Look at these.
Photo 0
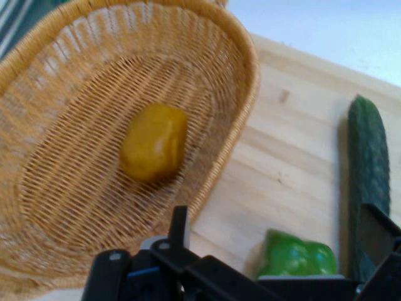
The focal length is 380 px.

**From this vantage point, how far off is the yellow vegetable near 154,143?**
366 mm.

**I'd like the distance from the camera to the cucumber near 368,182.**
364 mm.

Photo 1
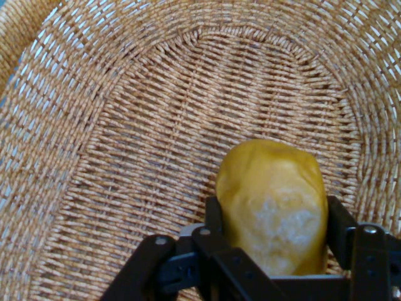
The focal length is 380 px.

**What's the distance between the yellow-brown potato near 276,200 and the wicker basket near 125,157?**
122 mm.

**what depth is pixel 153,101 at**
260 mm.

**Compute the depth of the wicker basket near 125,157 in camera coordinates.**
248 mm.

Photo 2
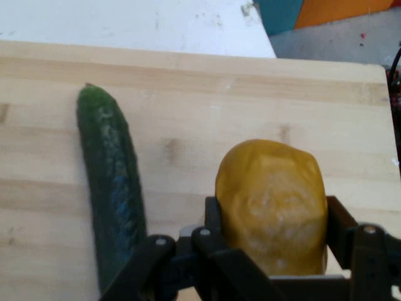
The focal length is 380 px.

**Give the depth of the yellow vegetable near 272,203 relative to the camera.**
159 mm.

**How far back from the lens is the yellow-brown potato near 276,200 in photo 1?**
159 mm.

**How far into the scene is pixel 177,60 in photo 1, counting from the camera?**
270 mm.

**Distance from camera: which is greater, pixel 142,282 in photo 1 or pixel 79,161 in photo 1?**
Pixel 79,161 in photo 1.

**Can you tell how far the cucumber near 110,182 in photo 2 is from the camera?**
266 mm.

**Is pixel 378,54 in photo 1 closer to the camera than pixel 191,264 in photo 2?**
No.

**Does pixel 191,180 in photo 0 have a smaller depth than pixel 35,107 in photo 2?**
No.

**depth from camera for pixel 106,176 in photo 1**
244 mm.

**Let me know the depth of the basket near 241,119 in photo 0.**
355 mm.

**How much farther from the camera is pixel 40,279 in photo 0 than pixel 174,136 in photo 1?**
70 mm.

